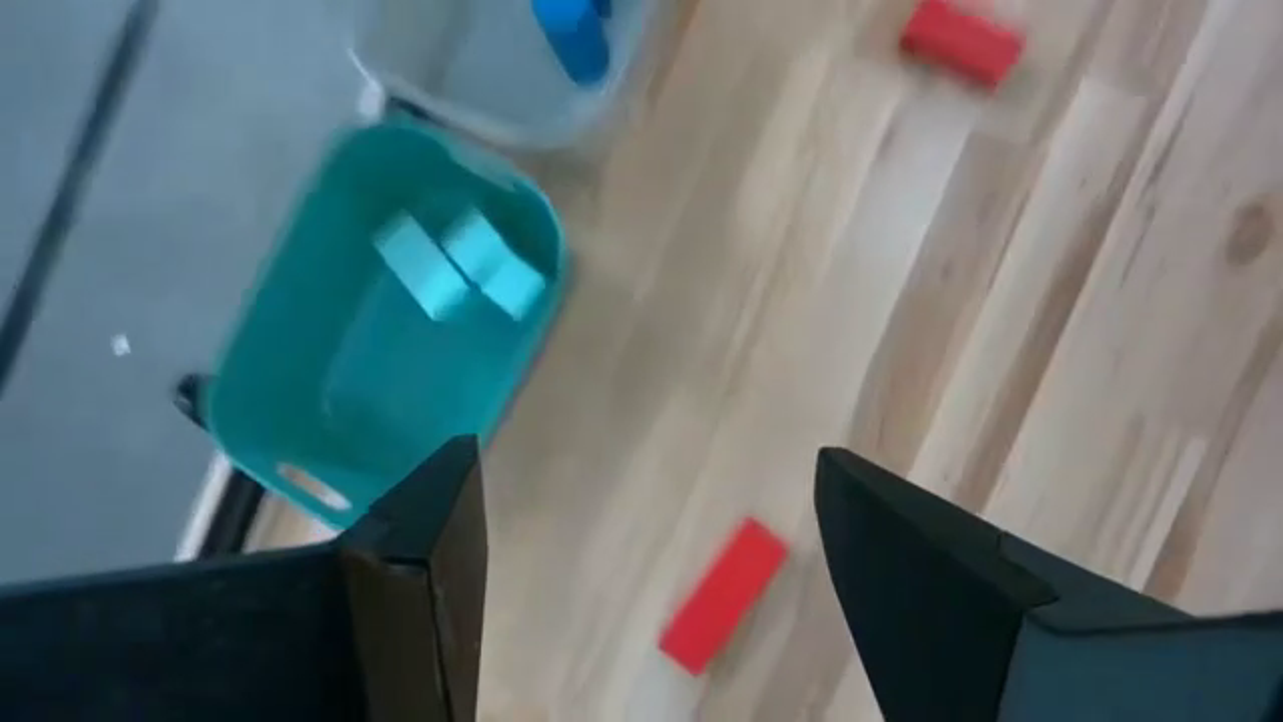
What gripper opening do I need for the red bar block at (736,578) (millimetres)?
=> 30 millimetres.
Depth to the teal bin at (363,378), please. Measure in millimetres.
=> 413 millimetres.
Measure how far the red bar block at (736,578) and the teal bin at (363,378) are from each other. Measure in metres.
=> 0.261 metres.
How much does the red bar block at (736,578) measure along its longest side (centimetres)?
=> 9.2 centimetres.
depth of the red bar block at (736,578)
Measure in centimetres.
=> 37.0 centimetres.
